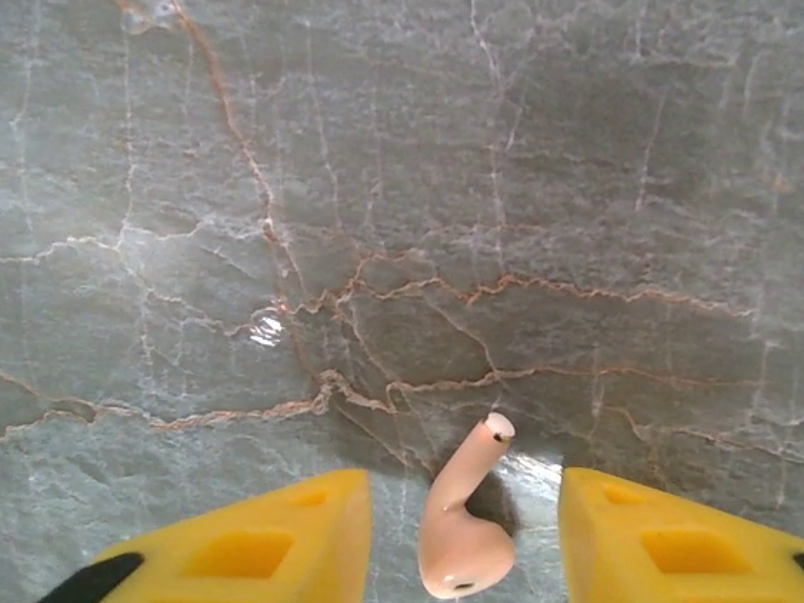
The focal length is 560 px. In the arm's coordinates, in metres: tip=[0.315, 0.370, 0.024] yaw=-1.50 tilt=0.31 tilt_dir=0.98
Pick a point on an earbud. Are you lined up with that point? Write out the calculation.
Earbud: pixel (464, 550)
Where the gripper would land: (467, 487)
Gap right in the image ≈ 0.000 m
Gap up in the image ≈ -0.010 m
Image right, in the arm's axes = (cos(yaw), sin(yaw)) = (cos(-1.50), sin(-1.50)) = (0.071, -0.997)
Image up, in the arm's axes = (-sin(yaw), cos(yaw)) = (0.997, 0.071)
Move = gap right × image right + gap up × image up = 0.000 × (0.071, -0.997) + (-0.010) × (0.997, 0.071) = (-0.010, -0.001) m
New position = tip + move = (0.315, 0.370) + (-0.010, -0.001) = (0.305, 0.369) m
Length of the move = √((-0.010)² + (-0.001)²) = 0.010 m
Lined up (within 0.02 m)? 0.010 < 0.02, so yes
